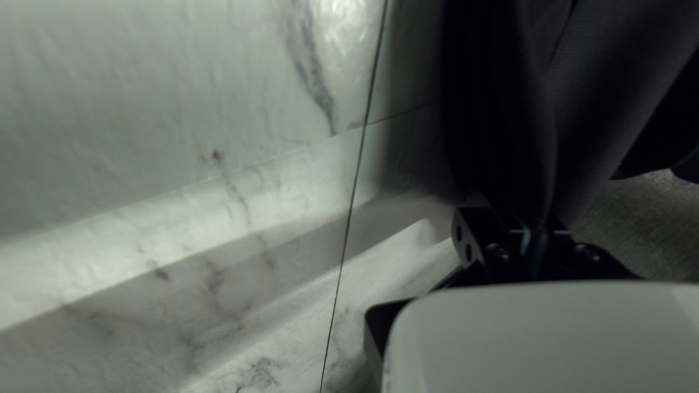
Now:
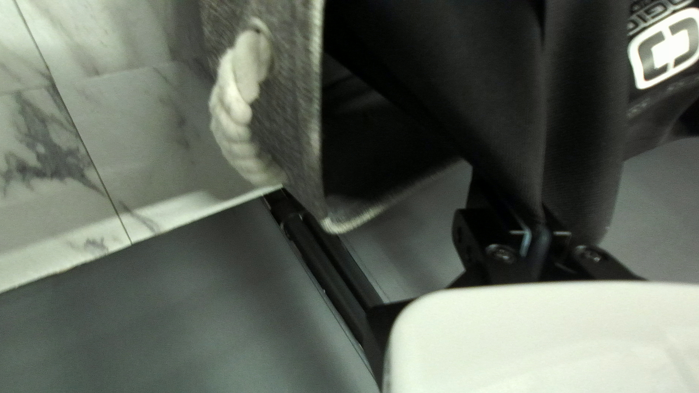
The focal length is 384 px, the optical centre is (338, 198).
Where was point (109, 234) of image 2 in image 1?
out of view
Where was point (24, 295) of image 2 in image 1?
out of view
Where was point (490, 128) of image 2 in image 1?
moved
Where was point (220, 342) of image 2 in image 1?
out of view
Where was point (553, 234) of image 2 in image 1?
on the gripper
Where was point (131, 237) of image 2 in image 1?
out of view
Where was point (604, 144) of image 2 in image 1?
moved
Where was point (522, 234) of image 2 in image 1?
on the gripper
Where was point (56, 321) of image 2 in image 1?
out of view
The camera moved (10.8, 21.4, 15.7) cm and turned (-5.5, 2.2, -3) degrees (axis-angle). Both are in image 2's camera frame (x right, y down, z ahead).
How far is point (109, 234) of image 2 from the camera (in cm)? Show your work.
Same point in image 1: out of view, so can't triangulate
Estimated depth ≈ 30.0 cm
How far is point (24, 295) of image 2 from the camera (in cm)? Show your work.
Same point in image 1: out of view, so can't triangulate
Estimated depth ≈ 30.8 cm
